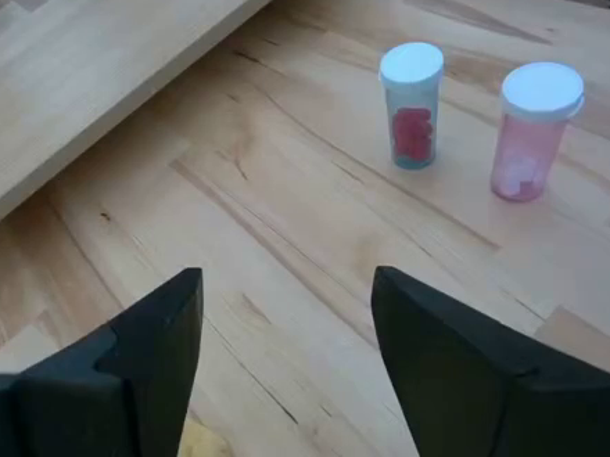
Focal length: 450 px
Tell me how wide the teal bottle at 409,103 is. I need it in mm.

Roughly 22 mm.

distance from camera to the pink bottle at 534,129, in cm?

17.4 cm or so.

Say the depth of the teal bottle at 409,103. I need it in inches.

8.0 in, roughly.

